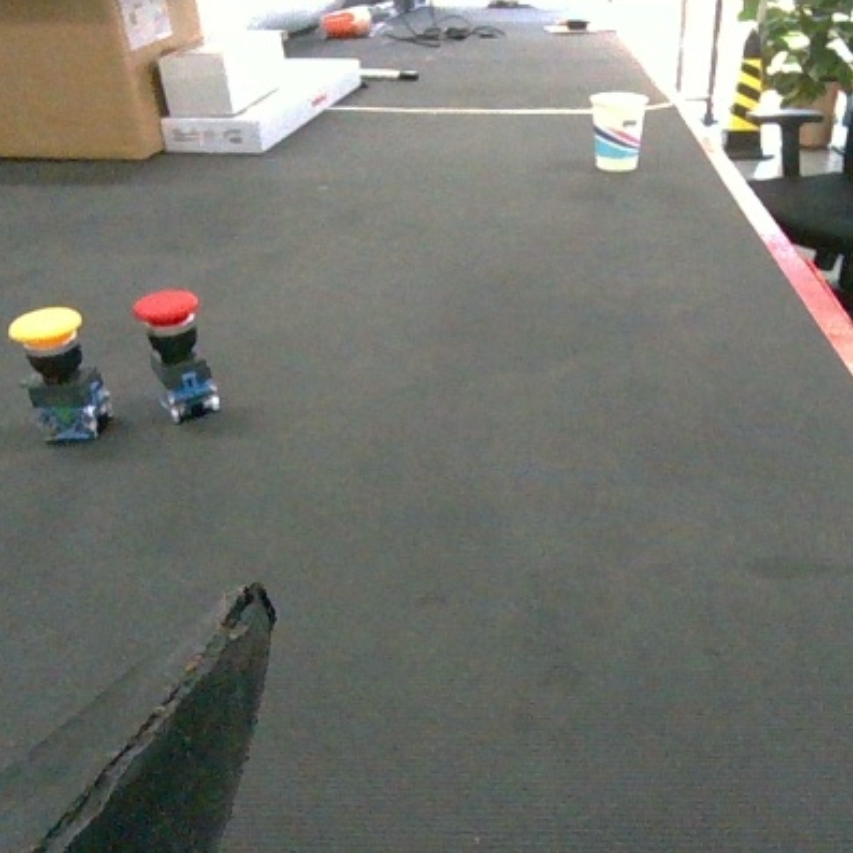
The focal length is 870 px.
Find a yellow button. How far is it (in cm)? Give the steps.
Pixel: (46, 327)
Edges: (9, 328), (78, 328)
Size in the image = 78 - 9 = 69 px
Physical size ~ 4.0 cm
Depth = focal length * physical size / size in the image = 870 * 4.0 / 69 = 50.4 cm
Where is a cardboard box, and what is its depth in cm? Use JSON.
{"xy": [314, 84], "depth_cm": 139.4}
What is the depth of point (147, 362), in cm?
64.2
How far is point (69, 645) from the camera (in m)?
0.394
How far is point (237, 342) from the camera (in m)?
0.673
